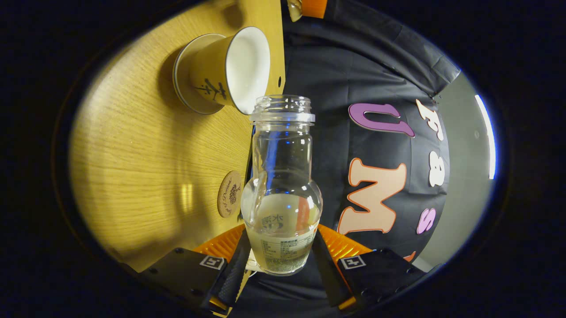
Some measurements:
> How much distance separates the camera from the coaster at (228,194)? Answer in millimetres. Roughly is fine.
253 mm.
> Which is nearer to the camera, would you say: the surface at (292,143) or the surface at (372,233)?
The surface at (292,143).
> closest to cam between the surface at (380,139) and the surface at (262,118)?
The surface at (262,118).
